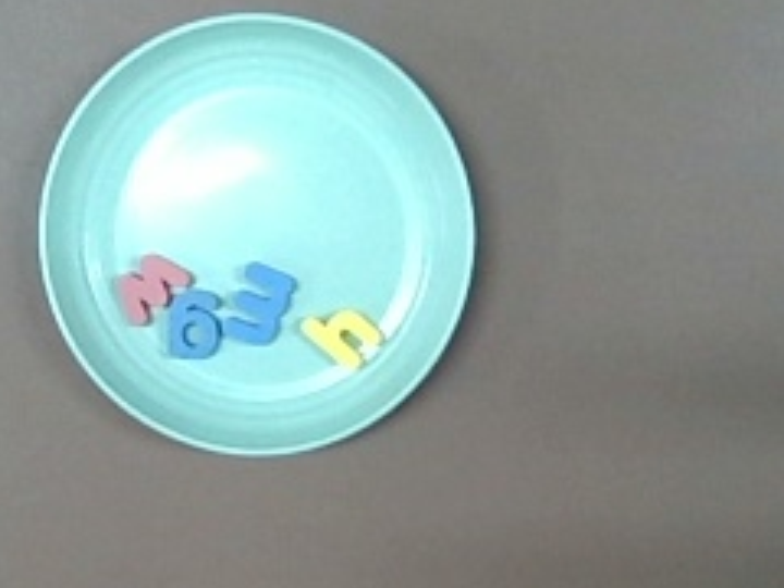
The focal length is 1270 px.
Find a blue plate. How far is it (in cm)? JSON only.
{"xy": [256, 233], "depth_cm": 59.8}
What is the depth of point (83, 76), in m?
0.591
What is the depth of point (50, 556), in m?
0.639
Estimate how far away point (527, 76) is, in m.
0.585
